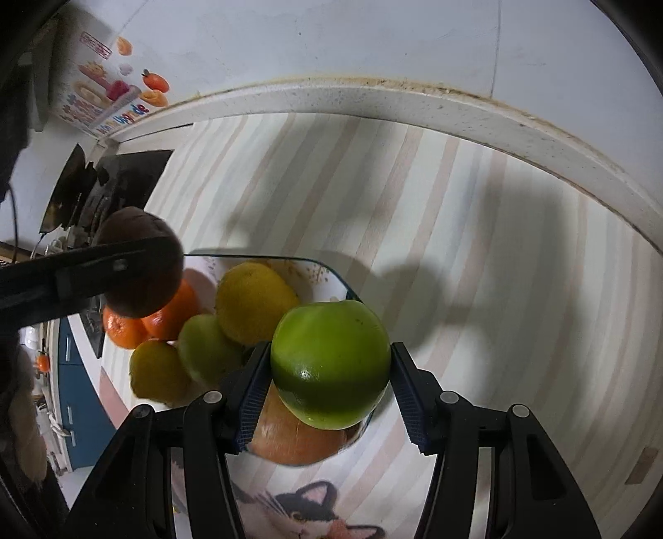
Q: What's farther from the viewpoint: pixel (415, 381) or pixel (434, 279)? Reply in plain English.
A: Pixel (434, 279) is more distant.
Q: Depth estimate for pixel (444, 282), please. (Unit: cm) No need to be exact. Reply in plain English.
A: 17 cm.
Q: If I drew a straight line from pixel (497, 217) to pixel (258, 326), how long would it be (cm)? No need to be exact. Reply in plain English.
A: Approximately 20 cm.
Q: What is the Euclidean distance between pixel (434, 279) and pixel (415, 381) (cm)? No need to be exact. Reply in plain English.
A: It's about 11 cm.
